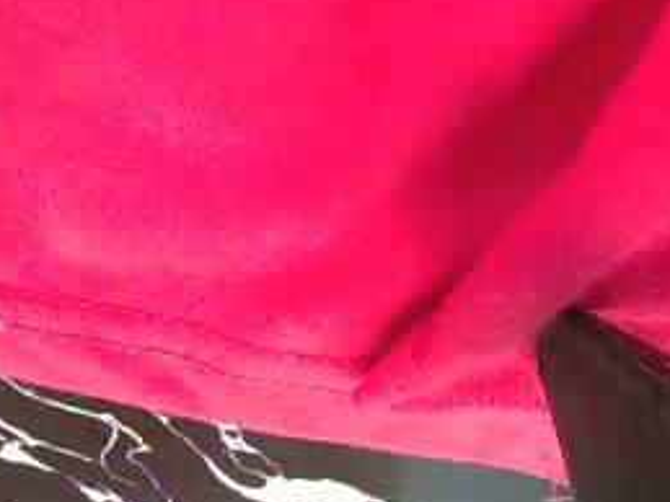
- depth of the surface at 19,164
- About 14.1 cm.
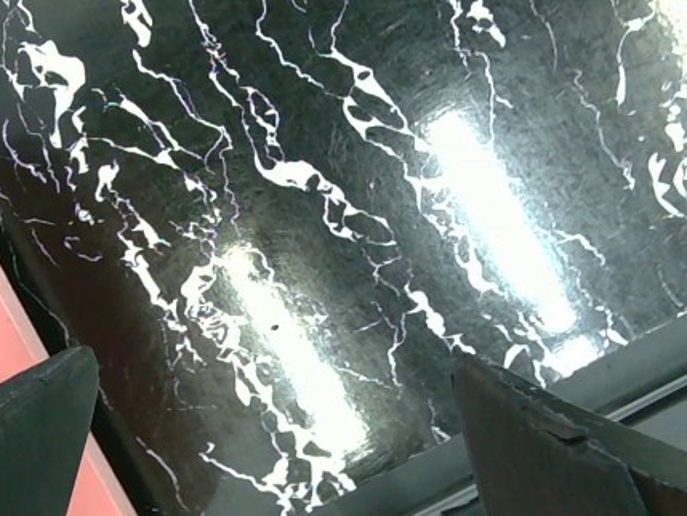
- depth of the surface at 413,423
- About 35.9 cm.
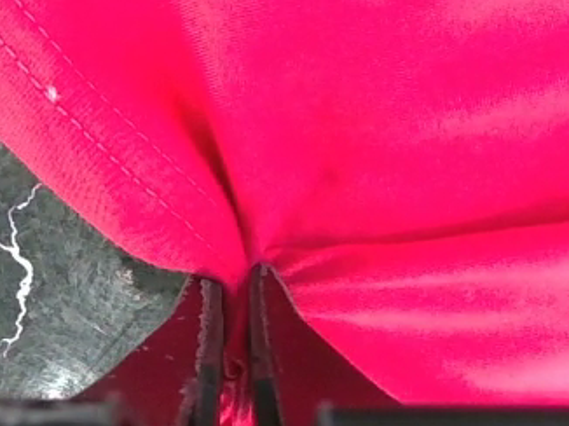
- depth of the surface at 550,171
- About 14.1 cm.
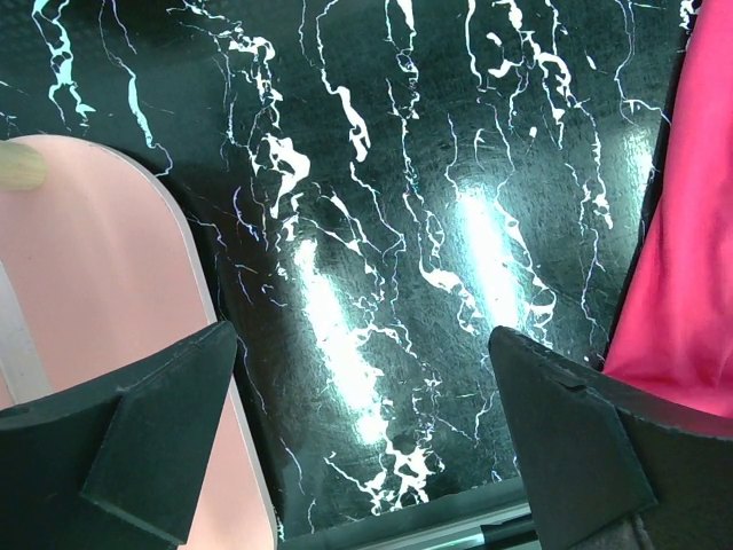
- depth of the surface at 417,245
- About 32.8 cm.
